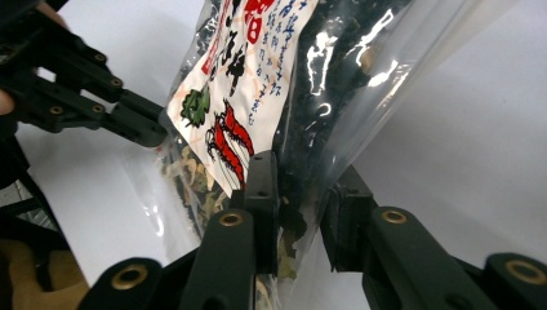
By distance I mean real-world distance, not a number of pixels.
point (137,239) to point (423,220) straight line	0.185 meters
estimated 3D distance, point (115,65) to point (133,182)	0.142 meters
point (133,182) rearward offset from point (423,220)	0.080 meters
